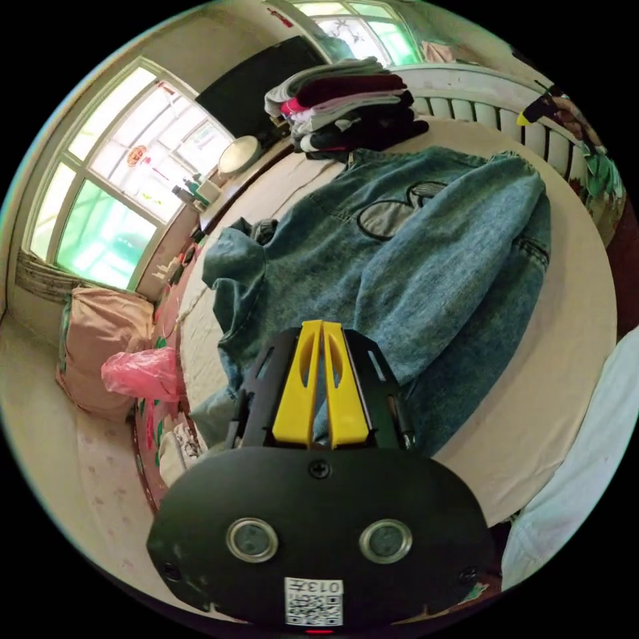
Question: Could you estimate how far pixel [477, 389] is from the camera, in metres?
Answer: About 0.140 metres from the camera.

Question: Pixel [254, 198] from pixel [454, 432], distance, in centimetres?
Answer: Straight line: 87.0 centimetres.

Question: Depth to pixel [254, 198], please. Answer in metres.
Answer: Around 0.612 metres.

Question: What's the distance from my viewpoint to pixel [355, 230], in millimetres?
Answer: Close to 279 millimetres.

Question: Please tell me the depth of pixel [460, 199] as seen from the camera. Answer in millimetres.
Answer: Around 194 millimetres.

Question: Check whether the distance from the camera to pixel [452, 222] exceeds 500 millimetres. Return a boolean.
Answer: False

